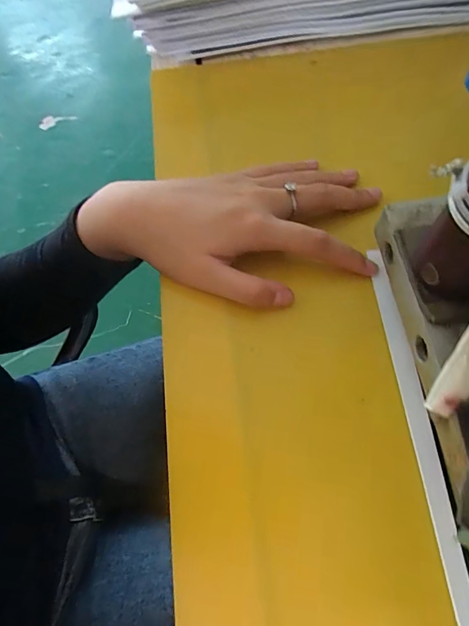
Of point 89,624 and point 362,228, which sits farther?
point 89,624

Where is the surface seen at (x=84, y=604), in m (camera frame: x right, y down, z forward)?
(-0.143, 0.281, 0.351)

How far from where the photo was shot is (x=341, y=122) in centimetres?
39.5

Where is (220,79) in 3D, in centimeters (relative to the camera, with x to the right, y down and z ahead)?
(-1.1, -21.3, 34.6)

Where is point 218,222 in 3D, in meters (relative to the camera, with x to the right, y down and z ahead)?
(-0.009, -0.052, 0.221)

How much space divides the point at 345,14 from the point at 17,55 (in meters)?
2.04

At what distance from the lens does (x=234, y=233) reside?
220mm

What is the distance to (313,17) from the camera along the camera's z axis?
31.5 centimetres

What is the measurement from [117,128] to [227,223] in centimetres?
155.1

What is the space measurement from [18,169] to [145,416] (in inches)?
57.55

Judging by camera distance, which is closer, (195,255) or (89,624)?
(195,255)

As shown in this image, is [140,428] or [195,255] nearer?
[195,255]

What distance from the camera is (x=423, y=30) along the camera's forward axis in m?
0.34

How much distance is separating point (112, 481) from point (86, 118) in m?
1.55

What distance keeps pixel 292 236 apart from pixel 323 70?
0.21m

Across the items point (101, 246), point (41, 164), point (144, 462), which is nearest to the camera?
point (101, 246)

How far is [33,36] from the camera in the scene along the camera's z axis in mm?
1748

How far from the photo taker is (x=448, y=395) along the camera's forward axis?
0.15 m

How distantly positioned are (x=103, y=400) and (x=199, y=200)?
0.32 meters

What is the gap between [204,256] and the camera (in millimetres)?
222

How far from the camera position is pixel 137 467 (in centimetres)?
44.4

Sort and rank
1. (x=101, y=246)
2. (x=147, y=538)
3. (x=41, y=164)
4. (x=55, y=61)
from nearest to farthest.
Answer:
1. (x=101, y=246)
2. (x=147, y=538)
3. (x=41, y=164)
4. (x=55, y=61)

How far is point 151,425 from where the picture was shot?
44.7 centimetres
